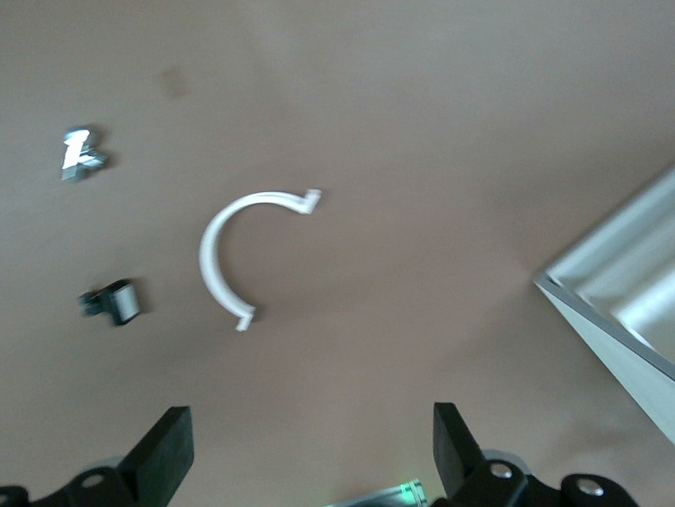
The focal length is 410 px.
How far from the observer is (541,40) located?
44.4 centimetres

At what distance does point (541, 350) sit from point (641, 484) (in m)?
0.318

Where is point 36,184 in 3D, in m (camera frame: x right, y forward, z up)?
(-0.350, 0.466, 0.085)

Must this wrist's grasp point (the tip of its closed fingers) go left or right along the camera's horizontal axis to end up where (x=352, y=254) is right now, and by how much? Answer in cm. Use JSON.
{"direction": "right", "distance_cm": 2.5}

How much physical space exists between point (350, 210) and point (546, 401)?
16.04 inches

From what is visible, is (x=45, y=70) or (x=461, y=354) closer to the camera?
(x=45, y=70)

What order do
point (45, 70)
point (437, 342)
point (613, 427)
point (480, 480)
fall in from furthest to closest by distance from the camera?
point (613, 427) → point (437, 342) → point (45, 70) → point (480, 480)

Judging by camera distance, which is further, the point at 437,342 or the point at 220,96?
the point at 437,342

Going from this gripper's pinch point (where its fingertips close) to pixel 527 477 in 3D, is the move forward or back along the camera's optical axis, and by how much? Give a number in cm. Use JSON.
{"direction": "back", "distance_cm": 6.2}

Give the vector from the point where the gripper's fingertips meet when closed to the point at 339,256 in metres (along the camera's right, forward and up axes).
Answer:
(0.008, 0.346, 0.065)

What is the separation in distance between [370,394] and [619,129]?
45.8 cm

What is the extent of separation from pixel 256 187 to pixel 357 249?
0.466 feet

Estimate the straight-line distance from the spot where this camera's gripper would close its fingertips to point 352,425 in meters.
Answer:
0.463

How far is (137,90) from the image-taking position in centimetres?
44.0

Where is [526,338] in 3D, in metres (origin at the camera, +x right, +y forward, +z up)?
(0.256, 0.560, -0.111)

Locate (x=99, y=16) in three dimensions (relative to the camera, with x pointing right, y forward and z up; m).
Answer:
(-0.248, 0.417, 0.249)

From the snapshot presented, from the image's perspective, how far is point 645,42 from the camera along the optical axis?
449 millimetres

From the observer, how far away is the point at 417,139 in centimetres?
47.1

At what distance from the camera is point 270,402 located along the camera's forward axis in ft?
1.879

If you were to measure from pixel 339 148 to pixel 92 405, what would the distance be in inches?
18.99

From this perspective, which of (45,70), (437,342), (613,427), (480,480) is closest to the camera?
(480,480)

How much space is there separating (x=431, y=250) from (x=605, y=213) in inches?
8.80

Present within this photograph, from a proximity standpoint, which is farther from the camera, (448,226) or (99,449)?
(99,449)

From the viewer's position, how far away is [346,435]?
59.6 cm

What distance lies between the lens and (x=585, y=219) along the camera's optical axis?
20.12 inches

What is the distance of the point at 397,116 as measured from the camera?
46.2 cm

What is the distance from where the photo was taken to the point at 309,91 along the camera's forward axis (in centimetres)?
44.9
